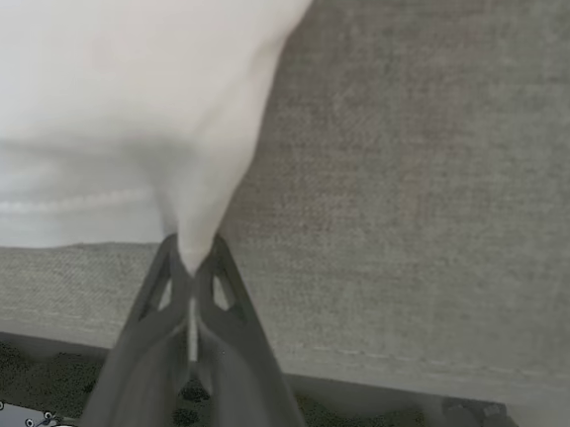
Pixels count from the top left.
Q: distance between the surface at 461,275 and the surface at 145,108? 6.3 centimeters
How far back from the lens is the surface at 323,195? 8.8 centimeters
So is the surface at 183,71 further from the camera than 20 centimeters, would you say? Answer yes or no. no
